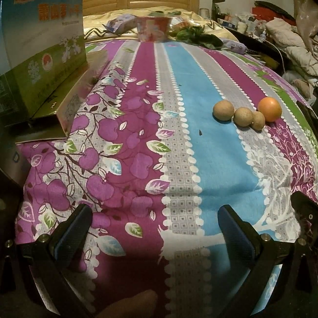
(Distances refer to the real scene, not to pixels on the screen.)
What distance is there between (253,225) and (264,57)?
1.45 m

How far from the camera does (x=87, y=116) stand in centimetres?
13.1

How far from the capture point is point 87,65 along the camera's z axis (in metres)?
0.18

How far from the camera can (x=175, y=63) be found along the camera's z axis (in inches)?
10.21

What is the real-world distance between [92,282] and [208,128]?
16.7 centimetres

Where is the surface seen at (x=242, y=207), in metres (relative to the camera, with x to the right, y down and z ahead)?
(0.066, 0.037, 0.102)

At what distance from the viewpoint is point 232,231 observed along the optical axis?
77 mm

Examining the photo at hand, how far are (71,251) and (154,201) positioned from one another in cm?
6.6

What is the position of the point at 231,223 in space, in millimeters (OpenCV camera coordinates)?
(45, 40, 79)

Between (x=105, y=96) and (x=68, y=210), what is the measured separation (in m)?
0.12

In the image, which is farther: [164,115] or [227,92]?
[227,92]

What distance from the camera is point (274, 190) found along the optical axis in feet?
0.36

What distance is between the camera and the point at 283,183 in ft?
0.37

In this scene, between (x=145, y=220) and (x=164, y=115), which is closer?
(x=145, y=220)

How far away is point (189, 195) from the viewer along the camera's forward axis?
10.7cm

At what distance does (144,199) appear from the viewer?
103mm

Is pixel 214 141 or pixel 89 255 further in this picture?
pixel 214 141
